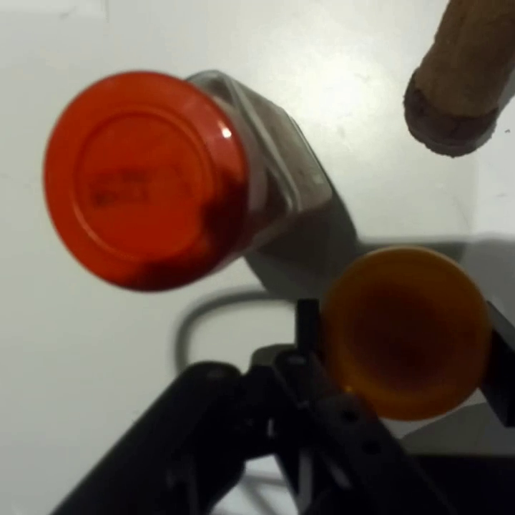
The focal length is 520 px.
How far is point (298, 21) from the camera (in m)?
0.196
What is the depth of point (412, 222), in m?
0.200
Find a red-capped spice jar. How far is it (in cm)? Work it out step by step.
Position in the image: (184, 176)
Opposite edges: (119, 74), (225, 263)
Span in pixels = √((225 - 119)² + (263 - 74)²) = 217 px
Real span ≈ 4.1 cm
Distance = focal length · real span / span in pixels = 520 · 4.1 / 217 = 9.8 cm
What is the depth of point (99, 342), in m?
0.233
